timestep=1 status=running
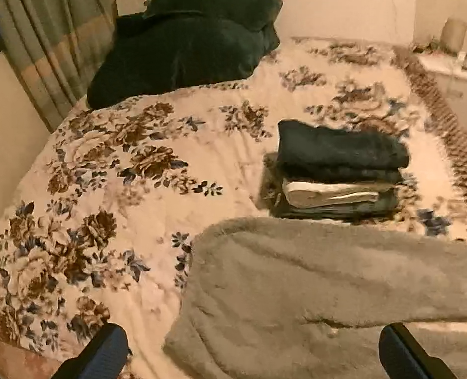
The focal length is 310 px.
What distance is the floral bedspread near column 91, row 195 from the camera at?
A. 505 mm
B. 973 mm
B
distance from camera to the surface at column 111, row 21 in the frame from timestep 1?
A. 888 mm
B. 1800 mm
B
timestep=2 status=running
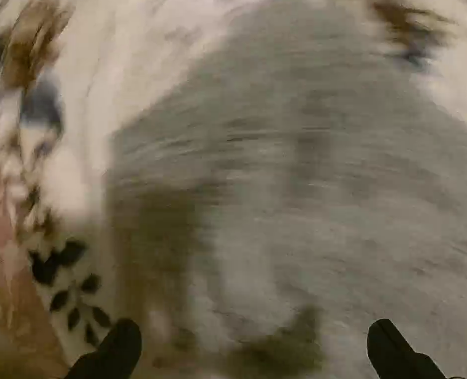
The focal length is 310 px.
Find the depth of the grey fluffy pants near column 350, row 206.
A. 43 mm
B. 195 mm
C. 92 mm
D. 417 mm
B
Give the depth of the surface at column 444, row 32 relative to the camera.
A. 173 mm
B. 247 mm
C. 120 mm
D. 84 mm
B
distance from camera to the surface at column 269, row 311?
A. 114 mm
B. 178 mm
B
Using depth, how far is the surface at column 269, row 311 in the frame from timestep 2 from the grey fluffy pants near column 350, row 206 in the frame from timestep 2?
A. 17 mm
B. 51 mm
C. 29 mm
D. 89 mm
D
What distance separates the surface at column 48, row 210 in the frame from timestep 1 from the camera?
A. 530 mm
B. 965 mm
B
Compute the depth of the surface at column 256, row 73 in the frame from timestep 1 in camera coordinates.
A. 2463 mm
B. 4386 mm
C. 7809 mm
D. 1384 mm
D
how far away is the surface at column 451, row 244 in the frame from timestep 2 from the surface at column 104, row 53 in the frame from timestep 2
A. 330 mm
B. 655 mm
A
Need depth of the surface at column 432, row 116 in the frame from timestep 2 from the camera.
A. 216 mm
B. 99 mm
A
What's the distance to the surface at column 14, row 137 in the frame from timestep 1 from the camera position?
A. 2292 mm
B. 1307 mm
B
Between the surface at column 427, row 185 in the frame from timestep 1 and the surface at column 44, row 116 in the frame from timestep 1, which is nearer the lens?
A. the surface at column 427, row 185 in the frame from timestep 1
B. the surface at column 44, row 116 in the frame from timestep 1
A
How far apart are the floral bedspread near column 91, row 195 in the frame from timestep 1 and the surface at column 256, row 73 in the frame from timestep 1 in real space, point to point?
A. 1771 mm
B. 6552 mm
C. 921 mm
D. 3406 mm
C
